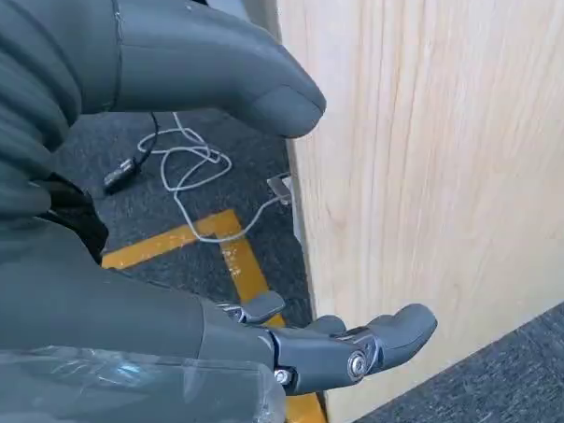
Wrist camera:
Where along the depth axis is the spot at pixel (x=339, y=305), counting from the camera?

40.4 cm.

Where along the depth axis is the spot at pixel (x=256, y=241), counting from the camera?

92.7 cm.

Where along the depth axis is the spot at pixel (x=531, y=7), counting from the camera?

25.5 cm.

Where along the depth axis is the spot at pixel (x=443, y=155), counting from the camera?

31.7 cm.

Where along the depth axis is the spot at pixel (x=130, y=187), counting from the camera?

107.4 cm.

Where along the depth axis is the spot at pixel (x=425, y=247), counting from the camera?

40.0 cm.

